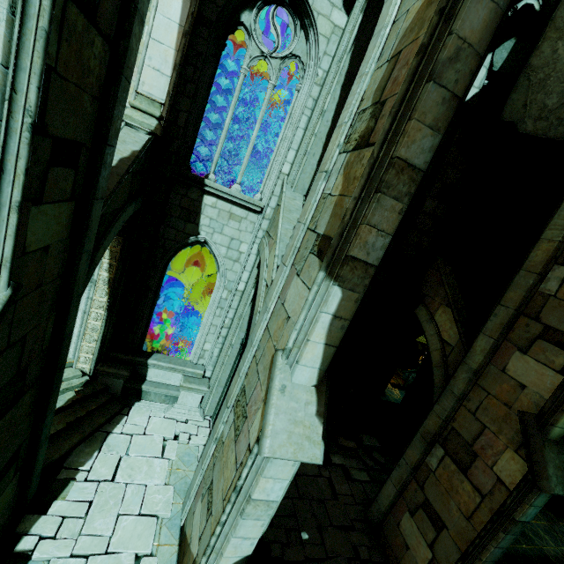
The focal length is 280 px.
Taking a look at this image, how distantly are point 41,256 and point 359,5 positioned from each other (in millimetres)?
9139

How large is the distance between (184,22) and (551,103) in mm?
8964

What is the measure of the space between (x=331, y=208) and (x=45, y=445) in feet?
24.8

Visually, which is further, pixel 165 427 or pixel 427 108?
pixel 165 427

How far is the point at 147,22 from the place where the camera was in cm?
686

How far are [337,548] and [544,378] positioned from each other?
6.83m

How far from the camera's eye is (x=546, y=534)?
11.3 meters

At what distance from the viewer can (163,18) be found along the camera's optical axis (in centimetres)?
650

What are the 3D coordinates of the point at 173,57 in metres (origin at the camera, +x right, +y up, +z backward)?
(-2.61, 5.38, -6.77)

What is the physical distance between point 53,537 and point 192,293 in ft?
45.9

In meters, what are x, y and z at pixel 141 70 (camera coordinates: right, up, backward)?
(-3.34, 5.04, -6.71)

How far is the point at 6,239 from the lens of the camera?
2988 mm

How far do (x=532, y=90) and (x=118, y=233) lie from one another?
11167 mm

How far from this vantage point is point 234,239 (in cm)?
895

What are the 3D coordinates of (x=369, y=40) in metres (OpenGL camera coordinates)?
(2.29, 6.31, -7.36)

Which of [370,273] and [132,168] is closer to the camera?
[370,273]

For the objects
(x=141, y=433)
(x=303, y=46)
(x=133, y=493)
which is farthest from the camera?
(x=141, y=433)

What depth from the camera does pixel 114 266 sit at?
7.96 metres

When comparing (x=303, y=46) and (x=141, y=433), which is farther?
(x=141, y=433)

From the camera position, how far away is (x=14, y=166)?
2783 mm

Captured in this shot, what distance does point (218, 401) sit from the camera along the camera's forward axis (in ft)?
33.1

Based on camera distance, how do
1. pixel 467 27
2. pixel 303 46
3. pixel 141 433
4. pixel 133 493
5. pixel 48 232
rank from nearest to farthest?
pixel 467 27
pixel 48 232
pixel 133 493
pixel 303 46
pixel 141 433

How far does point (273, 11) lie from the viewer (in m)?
7.43
